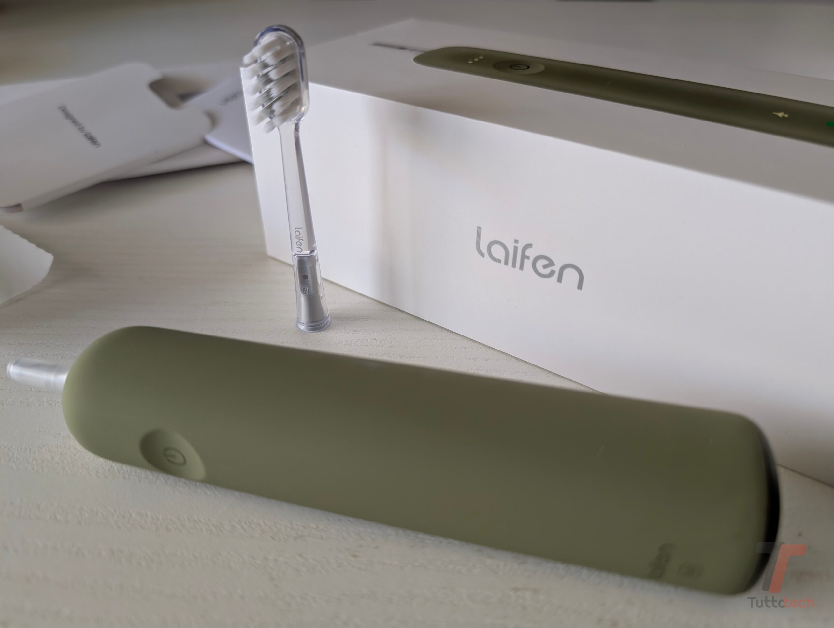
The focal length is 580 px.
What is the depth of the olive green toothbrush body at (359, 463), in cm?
12.3
